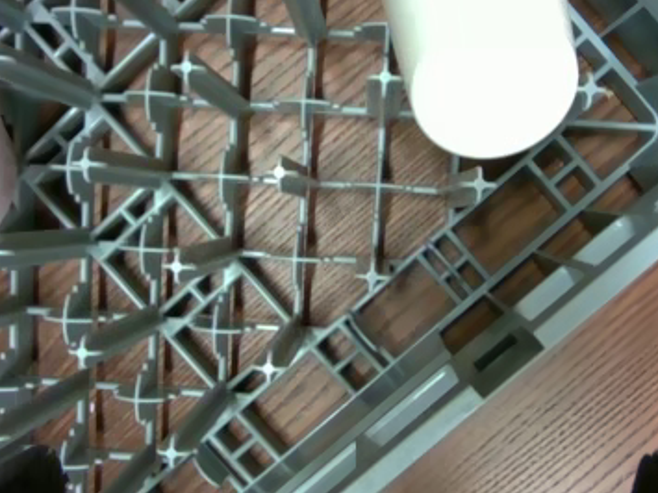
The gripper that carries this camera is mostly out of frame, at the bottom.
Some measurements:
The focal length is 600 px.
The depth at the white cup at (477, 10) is 200 millimetres.
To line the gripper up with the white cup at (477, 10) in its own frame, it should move 41 millimetres right and 64 millimetres up.
